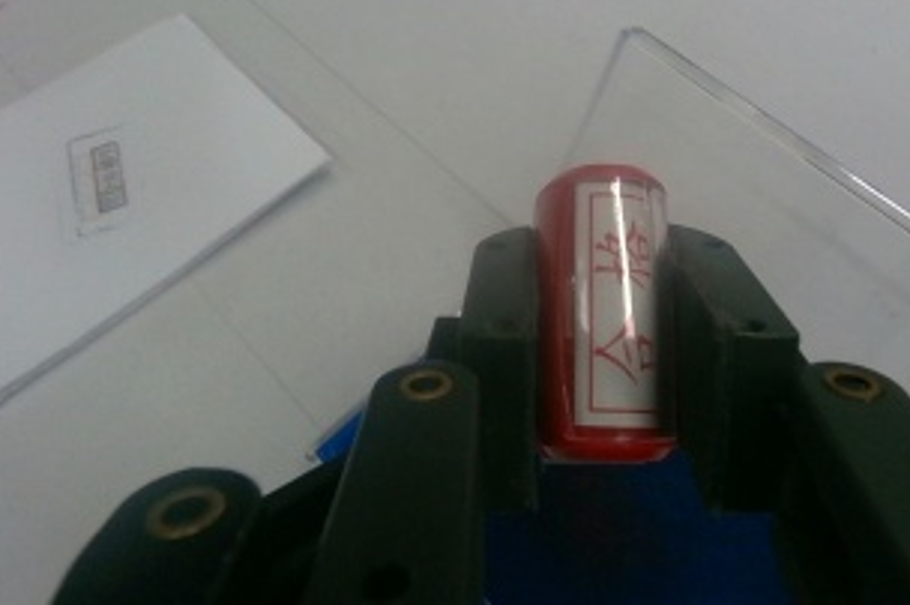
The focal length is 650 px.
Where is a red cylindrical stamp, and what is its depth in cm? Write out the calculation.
Location: (600, 223)
Opposite edges: (602, 165), (606, 459)
Size in pixels = sqrt((606 - 602)^2 + (459 - 165)^2) = 294 px
Physical size ≈ 4.4 cm
Distance from the camera = focal length * physical size / size in pixels = 650 * 4.4 / 294 = 9.7 cm
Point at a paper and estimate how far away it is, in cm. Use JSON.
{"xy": [91, 190], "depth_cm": 22.9}
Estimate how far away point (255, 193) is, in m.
0.229
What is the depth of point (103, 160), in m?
0.235
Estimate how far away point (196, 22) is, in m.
0.275
